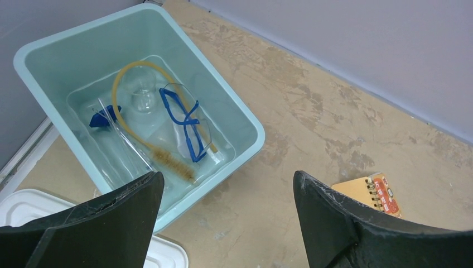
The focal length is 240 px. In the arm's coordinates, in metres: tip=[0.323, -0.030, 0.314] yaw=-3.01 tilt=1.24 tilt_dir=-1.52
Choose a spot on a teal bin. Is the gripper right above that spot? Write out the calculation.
Teal bin: at (70, 64)
Where the gripper would land: (192, 216)
Offset right in the picture ≈ -0.203 m
Offset up in the picture ≈ 0.200 m
Picture right, in the arm's axes = (cos(yaw), sin(yaw)) = (cos(-3.01), sin(-3.01)) = (-0.991, -0.131)
Picture up, in the arm's axes = (-sin(yaw), cos(yaw)) = (0.131, -0.991)
Move = offset right × picture right + offset up × picture up = -0.203 × (-0.991, -0.131) + 0.200 × (0.131, -0.991) = (0.227, -0.172) m
New position = tip + move = (0.323, -0.030) + (0.227, -0.172) = (0.550, -0.202) m
Distance to move = √(0.227² + (-0.172)²) = 0.285 m
Lined up (within 0.02 m)? 0.285 ≥ 0.02, so no
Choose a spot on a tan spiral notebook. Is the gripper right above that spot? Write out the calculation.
Tan spiral notebook: at (367, 189)
Where the gripper would land: (192, 216)
Offset right in the picture ≈ 0.343 m
Offset up in the picture ≈ 0.056 m
Picture right, in the arm's axes = (cos(yaw), sin(yaw)) = (cos(-3.01), sin(-3.01)) = (-0.991, -0.131)
Picture up, in the arm's axes = (-sin(yaw), cos(yaw)) = (0.131, -0.991)
Move = offset right × picture right + offset up × picture up = 0.343 × (-0.991, -0.131) + 0.056 × (0.131, -0.991) = (-0.333, -0.100) m
New position = tip + move = (0.323, -0.030) + (-0.333, -0.100) = (-0.010, -0.130) m
Distance to move = √((-0.333)² + (-0.100)²) = 0.348 m
Lined up (within 0.02 m)? 0.348 ≥ 0.02, so no
